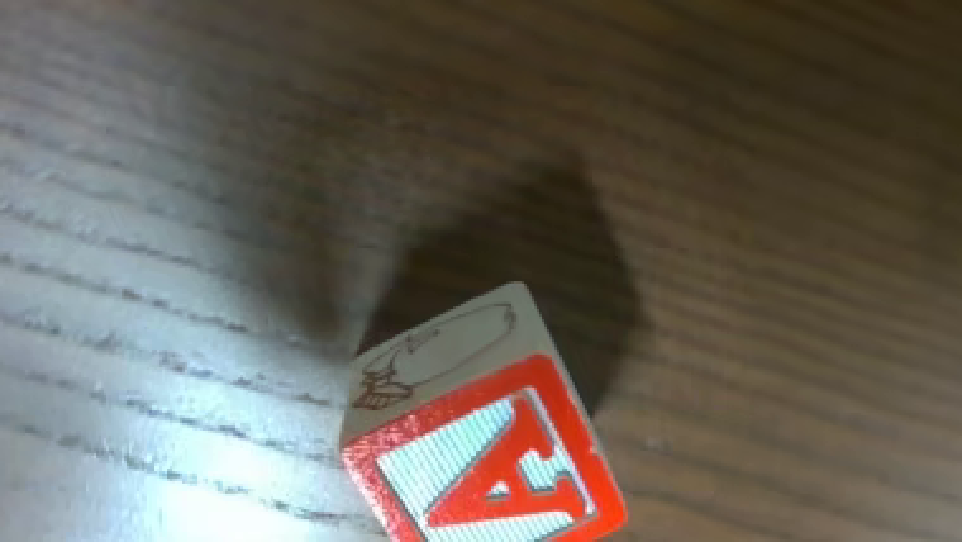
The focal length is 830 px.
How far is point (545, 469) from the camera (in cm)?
11.0
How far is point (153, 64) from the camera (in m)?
0.11
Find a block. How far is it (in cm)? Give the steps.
Pixel: (477, 467)
Edges: (367, 499), (578, 400)
Size in pixels = sqrt((578 - 367)**2 + (499 - 400)**2) = 233 px
Actual size ~ 3.0 cm
Distance = focal length * actual size / size in pixels = 830 * 3.0 / 233 = 10.7 cm
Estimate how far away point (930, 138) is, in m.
0.13
